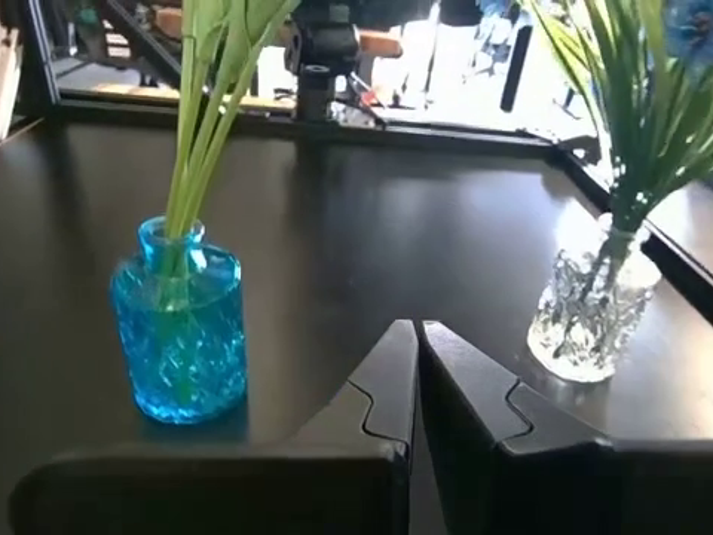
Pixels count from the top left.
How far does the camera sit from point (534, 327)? 0.331 m
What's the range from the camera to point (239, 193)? 0.517 m
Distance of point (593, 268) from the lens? 0.285 m
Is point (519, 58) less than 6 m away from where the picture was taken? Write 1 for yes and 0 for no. 1
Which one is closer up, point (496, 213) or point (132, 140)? Point (496, 213)
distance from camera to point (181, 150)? 0.210 m
